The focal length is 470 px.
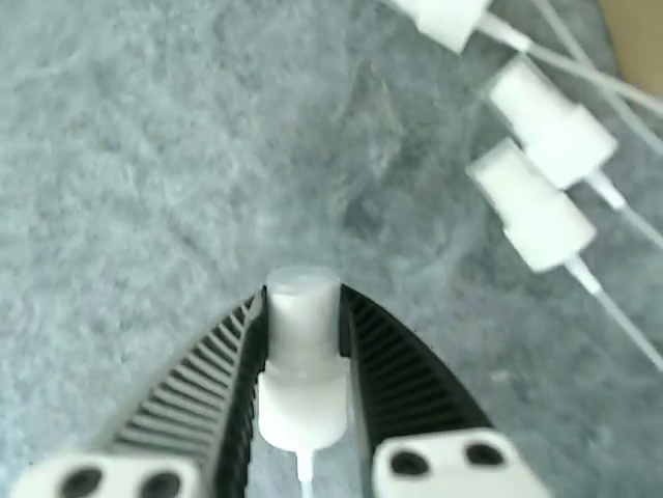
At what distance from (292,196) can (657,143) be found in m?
0.126

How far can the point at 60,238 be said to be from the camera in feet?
0.628

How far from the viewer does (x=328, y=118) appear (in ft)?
0.566

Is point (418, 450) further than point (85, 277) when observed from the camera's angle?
No

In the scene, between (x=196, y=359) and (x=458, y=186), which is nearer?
(x=196, y=359)

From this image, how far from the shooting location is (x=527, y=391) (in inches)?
6.79

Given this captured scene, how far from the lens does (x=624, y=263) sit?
0.533 ft

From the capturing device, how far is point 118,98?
183 mm

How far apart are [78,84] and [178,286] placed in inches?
3.49

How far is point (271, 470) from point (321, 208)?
0.106 m

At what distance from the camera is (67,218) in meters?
0.190

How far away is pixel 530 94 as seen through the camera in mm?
153

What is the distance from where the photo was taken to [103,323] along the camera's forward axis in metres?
0.193

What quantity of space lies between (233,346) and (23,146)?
14.6 centimetres

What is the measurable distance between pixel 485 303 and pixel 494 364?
2.3 cm

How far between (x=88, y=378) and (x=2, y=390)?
4.1 cm

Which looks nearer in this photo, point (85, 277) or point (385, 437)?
point (385, 437)

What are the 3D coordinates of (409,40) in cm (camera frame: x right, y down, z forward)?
(2.8, -7.5, 16.7)

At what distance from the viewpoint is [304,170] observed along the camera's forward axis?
17.6cm

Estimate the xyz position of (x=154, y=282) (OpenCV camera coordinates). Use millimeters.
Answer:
(-71, 12, 189)

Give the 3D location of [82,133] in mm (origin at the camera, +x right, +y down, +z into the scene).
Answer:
(-99, -47, 186)
